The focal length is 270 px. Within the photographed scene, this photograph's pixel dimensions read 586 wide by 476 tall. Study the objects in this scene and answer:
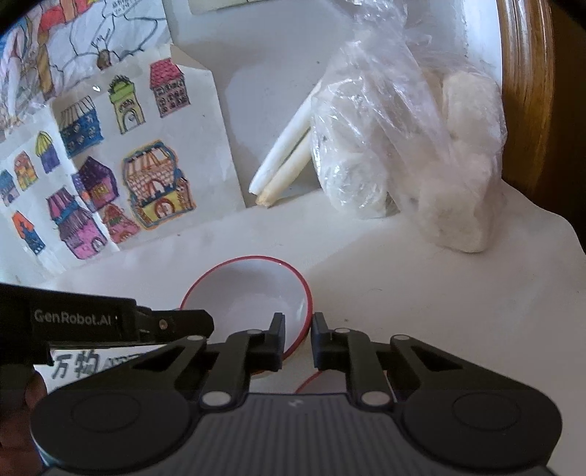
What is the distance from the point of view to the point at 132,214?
0.291m

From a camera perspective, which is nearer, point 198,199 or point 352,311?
point 352,311

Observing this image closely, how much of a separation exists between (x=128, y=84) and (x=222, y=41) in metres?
0.107

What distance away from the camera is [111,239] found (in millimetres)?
304

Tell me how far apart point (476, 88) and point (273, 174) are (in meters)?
0.232

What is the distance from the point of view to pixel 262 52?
219 mm

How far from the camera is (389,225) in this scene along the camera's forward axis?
25.3 centimetres

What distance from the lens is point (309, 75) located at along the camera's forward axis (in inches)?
9.69

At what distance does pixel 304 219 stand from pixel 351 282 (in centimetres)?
9.7

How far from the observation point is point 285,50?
8.77 inches

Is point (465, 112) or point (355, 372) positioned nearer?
point (355, 372)

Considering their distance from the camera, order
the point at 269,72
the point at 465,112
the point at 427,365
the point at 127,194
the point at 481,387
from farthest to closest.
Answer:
the point at 127,194 > the point at 269,72 > the point at 465,112 > the point at 427,365 > the point at 481,387

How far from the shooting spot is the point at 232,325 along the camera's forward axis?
0.171 metres

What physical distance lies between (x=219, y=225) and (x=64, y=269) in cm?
27.6

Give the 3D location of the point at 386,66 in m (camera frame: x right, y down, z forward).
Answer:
(0.065, -0.137, 0.156)

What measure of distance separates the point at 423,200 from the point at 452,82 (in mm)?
122

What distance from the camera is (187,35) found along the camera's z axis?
0.612 feet

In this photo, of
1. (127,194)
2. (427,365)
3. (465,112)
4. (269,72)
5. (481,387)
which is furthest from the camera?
(127,194)

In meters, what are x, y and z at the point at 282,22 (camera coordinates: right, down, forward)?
(-0.014, -0.234, 0.201)

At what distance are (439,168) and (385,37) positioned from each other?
110 millimetres

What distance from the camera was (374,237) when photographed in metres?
0.246

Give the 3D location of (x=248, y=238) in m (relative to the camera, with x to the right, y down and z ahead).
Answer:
(-0.049, -0.015, 0.277)
